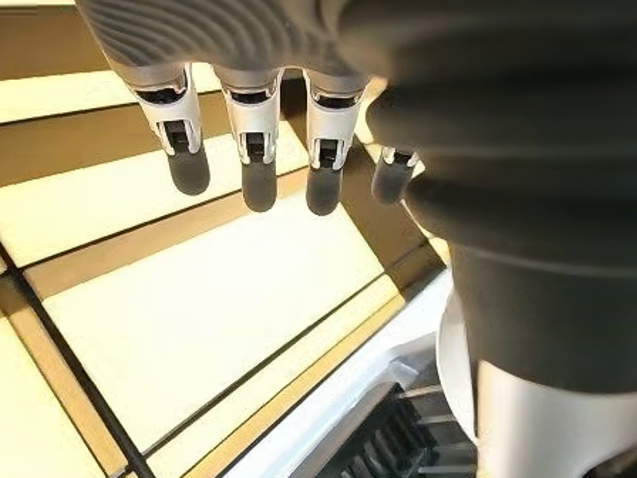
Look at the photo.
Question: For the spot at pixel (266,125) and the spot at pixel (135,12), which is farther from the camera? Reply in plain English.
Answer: I'd go with the spot at pixel (266,125).

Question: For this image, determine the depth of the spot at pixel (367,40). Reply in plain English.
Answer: Around 6.1 cm.

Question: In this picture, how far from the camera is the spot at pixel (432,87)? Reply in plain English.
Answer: It's 5.8 cm away.

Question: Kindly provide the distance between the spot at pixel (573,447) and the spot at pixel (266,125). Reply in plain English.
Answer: I get 12.7 cm.

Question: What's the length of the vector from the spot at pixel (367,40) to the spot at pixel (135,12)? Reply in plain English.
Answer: It comes to 4.1 cm.

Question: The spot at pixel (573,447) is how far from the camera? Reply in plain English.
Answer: It's 6.7 cm away.

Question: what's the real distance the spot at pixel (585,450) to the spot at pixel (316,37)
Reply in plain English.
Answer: Straight line: 7.4 cm.

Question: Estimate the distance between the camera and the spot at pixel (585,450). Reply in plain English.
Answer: The camera is 6.7 cm from the spot at pixel (585,450).

